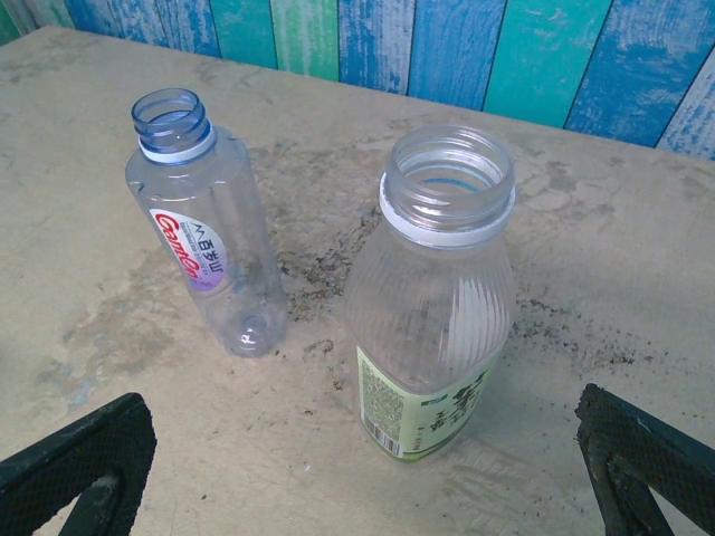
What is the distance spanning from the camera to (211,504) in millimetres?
248

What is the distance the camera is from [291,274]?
356mm

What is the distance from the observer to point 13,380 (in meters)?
0.299

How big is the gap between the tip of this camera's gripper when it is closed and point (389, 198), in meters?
0.063

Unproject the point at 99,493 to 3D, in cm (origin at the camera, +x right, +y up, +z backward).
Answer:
(-4.9, -4.4, -8.3)

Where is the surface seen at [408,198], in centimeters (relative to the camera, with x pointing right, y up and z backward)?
(1.4, 1.9, -12.3)

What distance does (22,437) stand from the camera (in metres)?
0.274

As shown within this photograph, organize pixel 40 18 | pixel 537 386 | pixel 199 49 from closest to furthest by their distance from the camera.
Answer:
pixel 537 386, pixel 199 49, pixel 40 18

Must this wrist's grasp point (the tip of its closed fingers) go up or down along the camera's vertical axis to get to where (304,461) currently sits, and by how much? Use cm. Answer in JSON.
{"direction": "down", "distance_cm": 8.5}

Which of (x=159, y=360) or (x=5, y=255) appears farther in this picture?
(x=5, y=255)

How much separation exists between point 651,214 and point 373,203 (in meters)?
0.253

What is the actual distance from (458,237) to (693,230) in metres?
0.371

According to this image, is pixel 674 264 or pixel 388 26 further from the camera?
pixel 388 26

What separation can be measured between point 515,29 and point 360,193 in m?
0.242

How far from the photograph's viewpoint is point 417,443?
21.1 cm

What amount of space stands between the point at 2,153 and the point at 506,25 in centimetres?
55.6

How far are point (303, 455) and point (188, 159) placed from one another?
18.3 centimetres

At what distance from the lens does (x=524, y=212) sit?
0.398m

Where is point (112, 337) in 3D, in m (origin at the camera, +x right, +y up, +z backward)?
(-0.181, -0.053, -0.320)

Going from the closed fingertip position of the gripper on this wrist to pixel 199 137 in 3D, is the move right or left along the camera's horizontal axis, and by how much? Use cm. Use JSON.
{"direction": "left", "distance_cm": 6.9}

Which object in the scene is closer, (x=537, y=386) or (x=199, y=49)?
(x=537, y=386)

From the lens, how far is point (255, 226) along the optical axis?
226mm

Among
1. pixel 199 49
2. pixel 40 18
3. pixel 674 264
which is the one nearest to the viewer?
pixel 674 264

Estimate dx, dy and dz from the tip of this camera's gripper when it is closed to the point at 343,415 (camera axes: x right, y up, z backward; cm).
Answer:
(-1.1, -6.4, -18.4)

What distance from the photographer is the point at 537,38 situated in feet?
1.471

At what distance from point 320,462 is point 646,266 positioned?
0.981 ft

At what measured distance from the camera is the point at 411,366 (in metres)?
0.161
